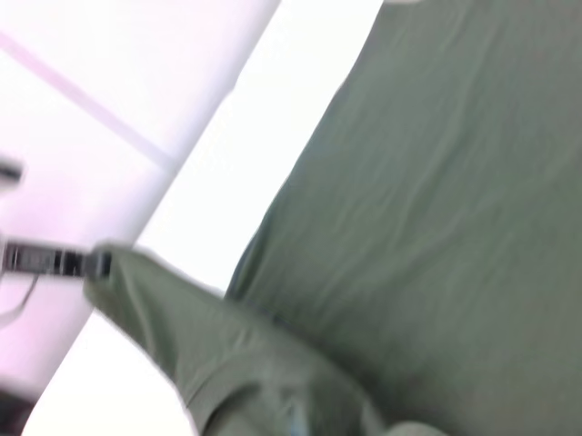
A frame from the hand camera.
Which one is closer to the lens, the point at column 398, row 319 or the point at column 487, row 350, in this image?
point at column 487, row 350
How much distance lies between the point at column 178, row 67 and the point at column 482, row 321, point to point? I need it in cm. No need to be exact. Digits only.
71
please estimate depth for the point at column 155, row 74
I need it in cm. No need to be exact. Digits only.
90
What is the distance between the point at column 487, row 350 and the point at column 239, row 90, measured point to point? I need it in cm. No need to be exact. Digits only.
67
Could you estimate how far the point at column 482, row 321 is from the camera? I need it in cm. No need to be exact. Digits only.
36
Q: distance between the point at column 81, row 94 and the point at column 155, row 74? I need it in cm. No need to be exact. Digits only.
12
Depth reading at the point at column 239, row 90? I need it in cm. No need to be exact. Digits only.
91
